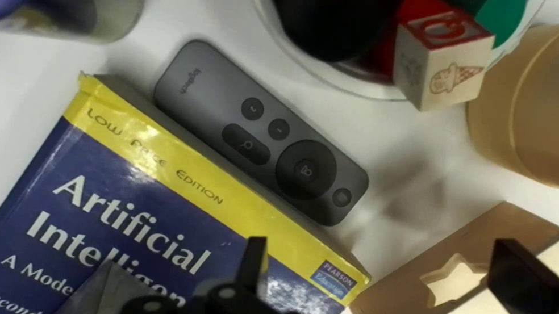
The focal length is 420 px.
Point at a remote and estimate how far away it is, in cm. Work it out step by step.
Pixel: (263, 135)
Opposite edges: (169, 64), (355, 204)
Size in the image = √((355 − 169)² + (204 − 64)²) = 233 px
Actual size ≈ 14.0 cm
Depth = focal length × actual size ÷ size in the image = 420 × 14.0 ÷ 233 = 25.2 cm
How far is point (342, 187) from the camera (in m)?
0.27
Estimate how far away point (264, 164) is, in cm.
25.5
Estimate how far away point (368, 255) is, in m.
0.30
